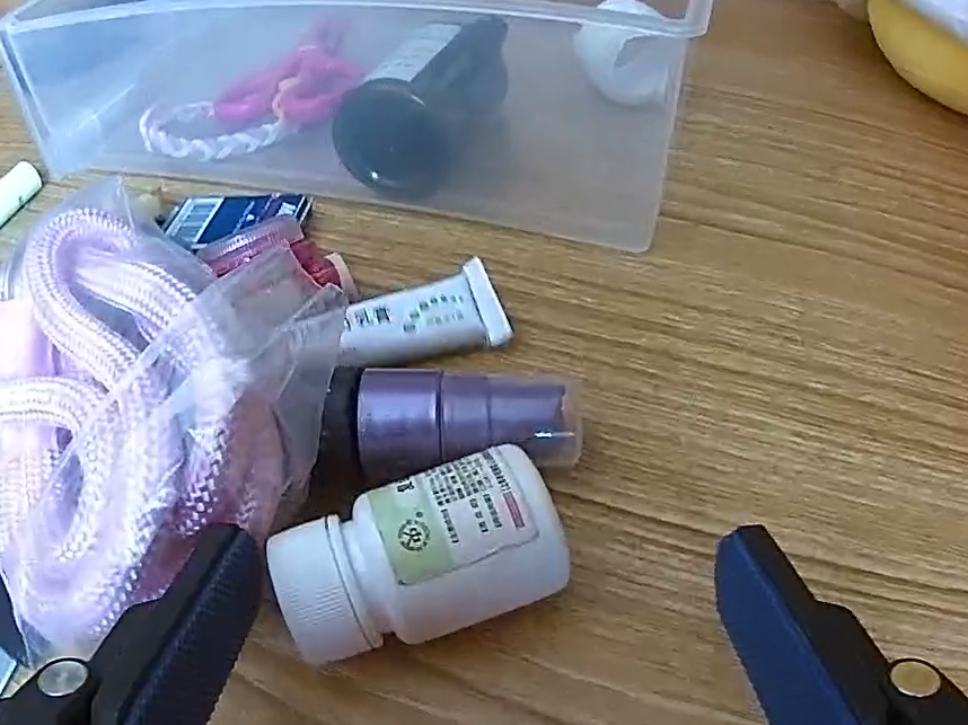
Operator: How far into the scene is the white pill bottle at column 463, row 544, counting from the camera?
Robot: 11.1 centimeters
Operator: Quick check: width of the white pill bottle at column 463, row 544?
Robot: 2.7 centimeters
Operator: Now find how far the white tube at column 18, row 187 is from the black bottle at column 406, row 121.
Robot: 18.1 centimeters
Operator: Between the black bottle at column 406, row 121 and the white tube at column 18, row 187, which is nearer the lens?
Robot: the black bottle
